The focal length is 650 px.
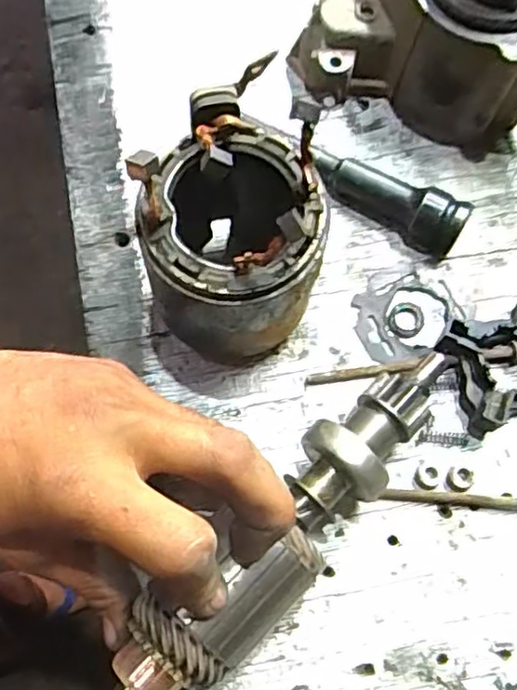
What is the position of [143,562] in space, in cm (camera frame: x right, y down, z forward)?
(-3.5, 6.6, 19.0)

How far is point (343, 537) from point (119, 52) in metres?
0.28

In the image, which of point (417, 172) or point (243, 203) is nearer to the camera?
point (243, 203)

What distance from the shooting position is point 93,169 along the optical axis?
0.35 m

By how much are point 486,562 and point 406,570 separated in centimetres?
3.7

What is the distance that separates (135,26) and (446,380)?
0.848ft

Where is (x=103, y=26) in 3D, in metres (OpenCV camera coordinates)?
(-0.086, -0.172, 0.388)

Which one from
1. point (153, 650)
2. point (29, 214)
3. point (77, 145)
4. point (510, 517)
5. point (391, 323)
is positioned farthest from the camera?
point (29, 214)

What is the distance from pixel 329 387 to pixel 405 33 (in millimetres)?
172

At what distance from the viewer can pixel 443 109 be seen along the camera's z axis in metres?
0.35

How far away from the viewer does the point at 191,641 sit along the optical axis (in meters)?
0.23

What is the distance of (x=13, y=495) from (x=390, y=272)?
213 mm

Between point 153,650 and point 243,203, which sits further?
point 243,203

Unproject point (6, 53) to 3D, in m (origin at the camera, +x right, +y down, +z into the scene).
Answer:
(-0.552, -0.621, 1.517)

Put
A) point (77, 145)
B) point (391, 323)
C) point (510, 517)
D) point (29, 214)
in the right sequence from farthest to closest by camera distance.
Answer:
point (29, 214) → point (77, 145) → point (391, 323) → point (510, 517)

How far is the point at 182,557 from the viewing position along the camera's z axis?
0.614ft

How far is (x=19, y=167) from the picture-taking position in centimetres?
141.9

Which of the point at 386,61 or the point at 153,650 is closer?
the point at 153,650

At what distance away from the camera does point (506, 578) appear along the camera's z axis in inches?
11.19

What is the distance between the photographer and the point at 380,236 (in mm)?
344

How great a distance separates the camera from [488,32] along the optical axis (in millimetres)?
312

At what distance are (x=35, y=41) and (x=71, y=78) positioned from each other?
1.31 meters

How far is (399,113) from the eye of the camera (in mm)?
370
